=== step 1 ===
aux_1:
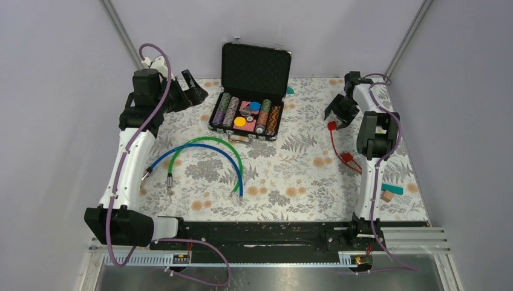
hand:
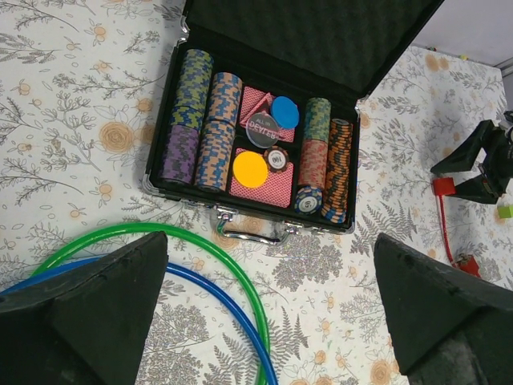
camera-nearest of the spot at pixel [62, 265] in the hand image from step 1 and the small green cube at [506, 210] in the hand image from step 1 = spot at pixel [62, 265] in the hand image from step 1
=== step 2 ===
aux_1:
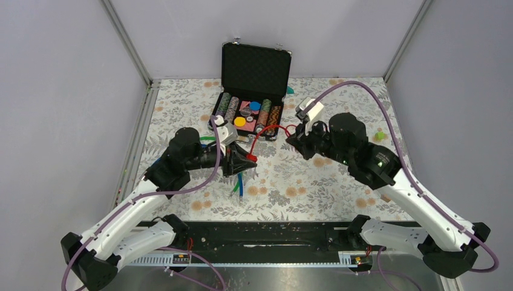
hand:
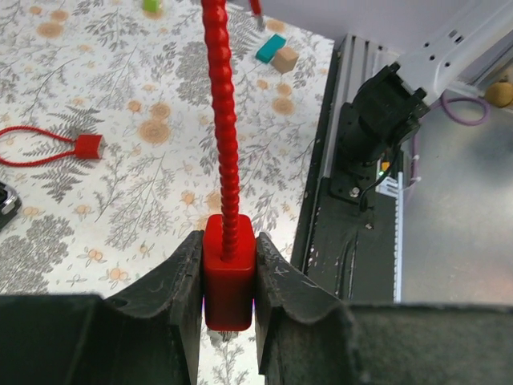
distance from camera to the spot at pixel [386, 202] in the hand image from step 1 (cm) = 58.4
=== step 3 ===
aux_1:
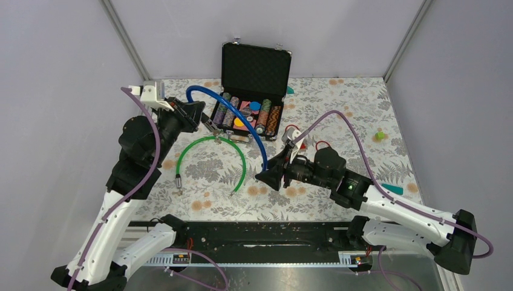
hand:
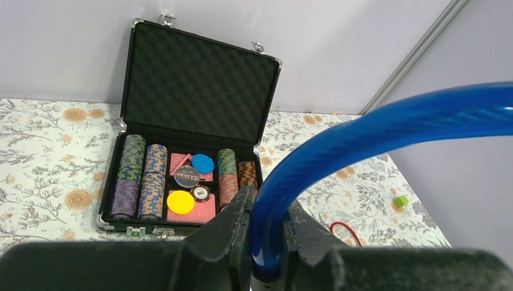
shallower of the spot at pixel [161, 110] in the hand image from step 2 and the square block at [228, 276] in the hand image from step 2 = square block at [228, 276] in the hand image from step 2
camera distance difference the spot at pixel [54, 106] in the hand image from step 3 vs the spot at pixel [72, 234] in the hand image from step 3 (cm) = 14.7
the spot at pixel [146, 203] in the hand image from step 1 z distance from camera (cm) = 42.7
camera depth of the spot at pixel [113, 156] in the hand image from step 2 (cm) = 45.9
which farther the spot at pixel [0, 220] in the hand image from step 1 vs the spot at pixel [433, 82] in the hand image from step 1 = spot at pixel [433, 82] in the hand image from step 1
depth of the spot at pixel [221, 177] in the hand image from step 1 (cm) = 42.3
